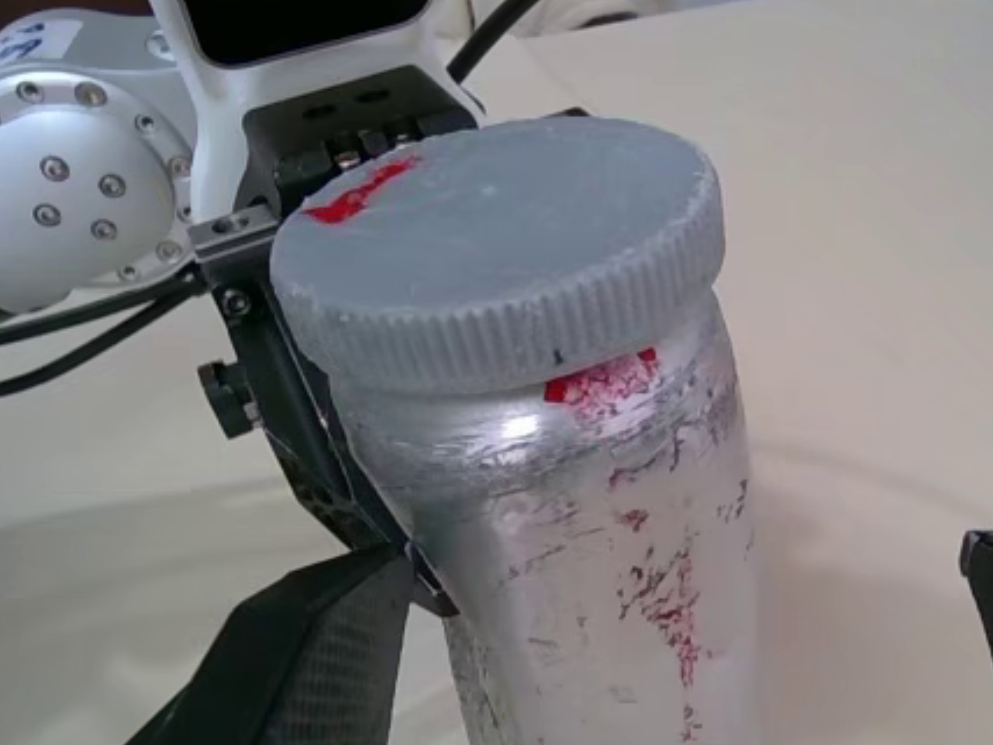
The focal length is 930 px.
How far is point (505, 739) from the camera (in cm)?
11.9
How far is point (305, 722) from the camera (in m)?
0.070
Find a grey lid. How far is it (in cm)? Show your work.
Position in the image: (510, 254)
Opposite edges: (281, 298), (722, 217)
Apparent size = √((722 - 281)² + (298 - 217)²) = 448 px
Physical size ≈ 4.6 cm
Distance from the camera = focal length · physical size / apparent size = 930 · 4.6 / 448 = 9.5 cm
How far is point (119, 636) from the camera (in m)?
0.303
